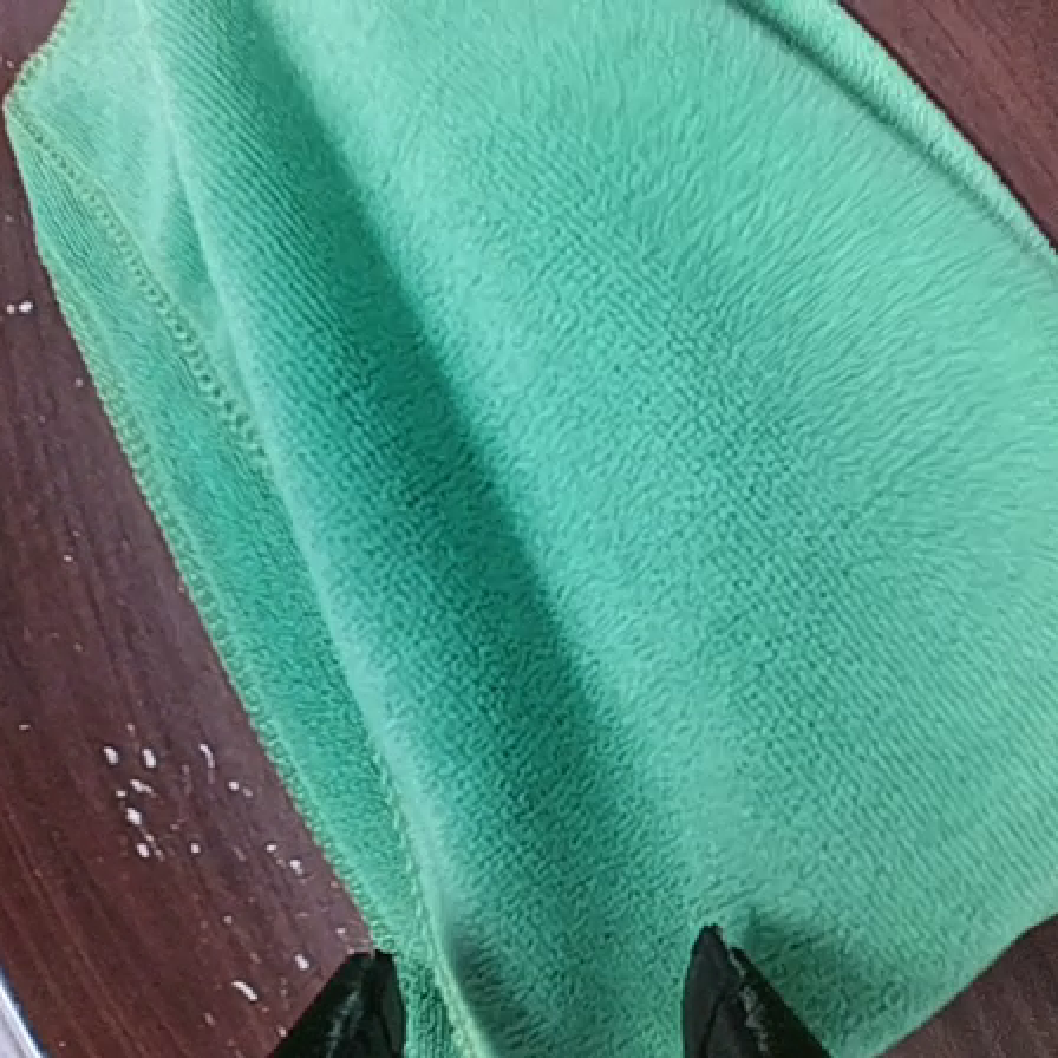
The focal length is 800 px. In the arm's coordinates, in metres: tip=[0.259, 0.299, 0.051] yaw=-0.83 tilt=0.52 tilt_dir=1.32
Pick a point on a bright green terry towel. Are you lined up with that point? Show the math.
Bright green terry towel: pixel (690, 532)
Spot straight below the gripper: (590, 919)
Offset right in the picture ≈ 0.015 m
Offset up in the picture ≈ 0.058 m
Picture right, in the arm's axes = (cos(yaw), sin(yaw)) = (cos(-0.83), sin(-0.83)) = (0.675, -0.738)
Picture up, in the arm's axes = (-sin(yaw), cos(yaw)) = (0.738, 0.675)
Move = offset right × picture right + offset up × picture up = 0.015 × (0.675, -0.738) + 0.058 × (0.738, 0.675) = (0.053, 0.028) m
Target = tip + move = (0.259, 0.299) + (0.053, 0.028) = (0.312, 0.327) m
Length of the move = √(0.053² + 0.028²) = 0.060 m
Lined up (within 0.02 m)? 0.060 ≥ 0.02, so no
